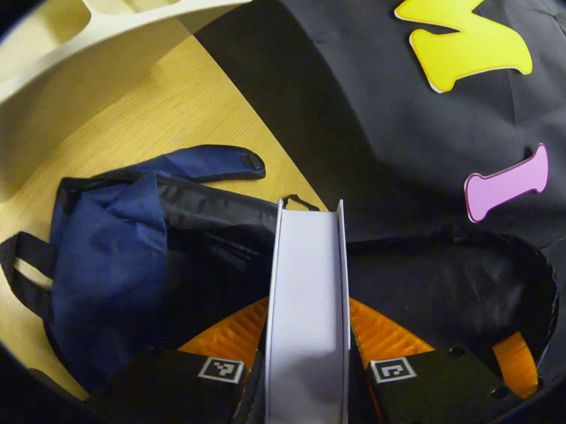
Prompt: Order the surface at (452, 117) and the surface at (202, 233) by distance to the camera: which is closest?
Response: surface at (202, 233)

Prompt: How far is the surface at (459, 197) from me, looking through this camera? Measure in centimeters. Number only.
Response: 42.8

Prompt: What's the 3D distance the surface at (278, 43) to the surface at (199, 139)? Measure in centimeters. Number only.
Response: 23.9

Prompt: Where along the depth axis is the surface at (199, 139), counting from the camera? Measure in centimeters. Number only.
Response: 30.1

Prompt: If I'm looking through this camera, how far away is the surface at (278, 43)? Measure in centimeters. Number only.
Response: 31.1

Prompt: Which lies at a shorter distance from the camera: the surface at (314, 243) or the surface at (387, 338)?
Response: surface at (387, 338)

